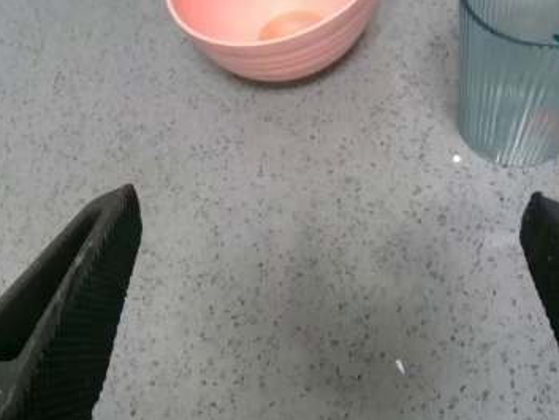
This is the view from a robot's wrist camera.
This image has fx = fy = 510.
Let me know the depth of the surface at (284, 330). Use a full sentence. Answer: The surface at (284, 330) sits 0.299 m from the camera.
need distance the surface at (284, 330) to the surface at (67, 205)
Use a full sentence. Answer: The surface at (284, 330) and the surface at (67, 205) sit about 0.196 m from each other.
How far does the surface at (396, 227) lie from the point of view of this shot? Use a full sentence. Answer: The distance from the camera to the surface at (396, 227) is 0.312 m.
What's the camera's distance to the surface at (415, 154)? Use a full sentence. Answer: From the viewpoint of this photo, the surface at (415, 154) is 0.332 m away.
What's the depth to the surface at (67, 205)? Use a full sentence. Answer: The surface at (67, 205) sits 0.383 m from the camera.
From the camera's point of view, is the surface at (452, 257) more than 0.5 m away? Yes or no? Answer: No
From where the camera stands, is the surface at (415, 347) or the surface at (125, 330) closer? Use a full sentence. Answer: Of the surface at (415, 347) and the surface at (125, 330), nearest the camera position is the surface at (415, 347).
